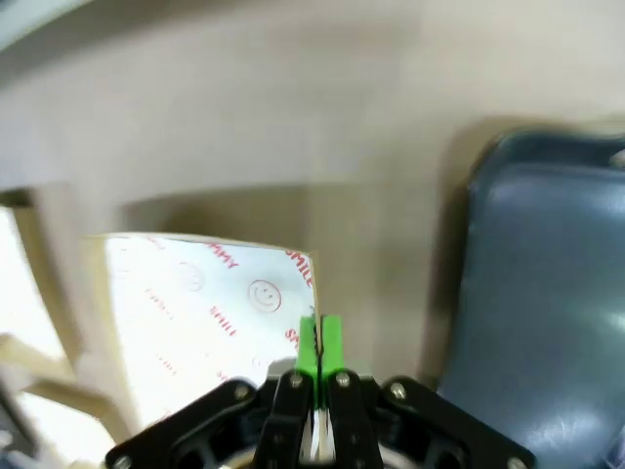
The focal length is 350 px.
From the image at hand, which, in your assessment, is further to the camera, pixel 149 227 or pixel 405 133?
pixel 149 227

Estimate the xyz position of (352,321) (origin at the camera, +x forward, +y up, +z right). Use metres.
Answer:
(0.202, -0.046, 0.020)

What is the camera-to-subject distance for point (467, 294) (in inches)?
7.31

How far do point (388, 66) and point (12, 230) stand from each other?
0.248 metres

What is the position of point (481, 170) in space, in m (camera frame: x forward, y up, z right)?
(0.140, 0.031, 0.071)

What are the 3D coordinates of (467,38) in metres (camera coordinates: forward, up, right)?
(0.139, 0.097, 0.072)

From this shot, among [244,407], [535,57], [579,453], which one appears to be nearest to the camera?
[244,407]

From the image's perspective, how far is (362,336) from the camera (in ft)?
0.675

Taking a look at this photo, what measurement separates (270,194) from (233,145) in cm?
3.1

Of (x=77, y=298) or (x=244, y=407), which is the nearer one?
(x=244, y=407)

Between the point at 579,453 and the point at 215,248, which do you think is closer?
the point at 215,248

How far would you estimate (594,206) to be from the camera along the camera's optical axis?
16.3 centimetres

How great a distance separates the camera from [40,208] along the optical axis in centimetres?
19.1

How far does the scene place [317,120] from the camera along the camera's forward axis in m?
0.161

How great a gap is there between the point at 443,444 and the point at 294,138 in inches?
5.54

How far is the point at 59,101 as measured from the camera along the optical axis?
0.535 ft

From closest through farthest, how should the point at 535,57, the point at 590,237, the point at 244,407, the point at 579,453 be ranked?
1. the point at 244,407
2. the point at 535,57
3. the point at 590,237
4. the point at 579,453

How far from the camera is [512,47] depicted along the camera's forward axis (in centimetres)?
13.8

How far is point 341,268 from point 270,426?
0.372 ft

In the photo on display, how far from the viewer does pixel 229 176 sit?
0.173 m

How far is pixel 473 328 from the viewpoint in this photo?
0.646 feet

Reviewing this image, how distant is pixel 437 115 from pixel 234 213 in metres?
0.114

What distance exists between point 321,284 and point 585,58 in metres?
0.198
